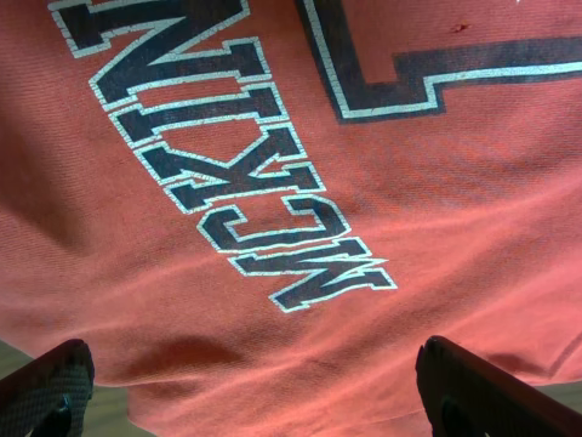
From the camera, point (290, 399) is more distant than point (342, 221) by 0.034 meters.
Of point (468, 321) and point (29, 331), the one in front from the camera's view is point (29, 331).
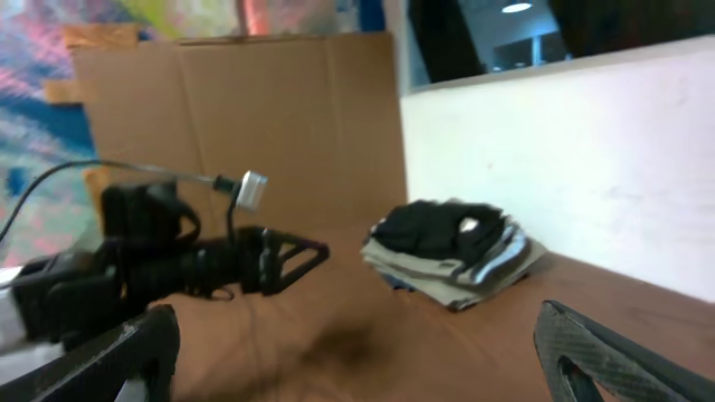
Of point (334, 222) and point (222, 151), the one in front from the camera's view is point (222, 151).
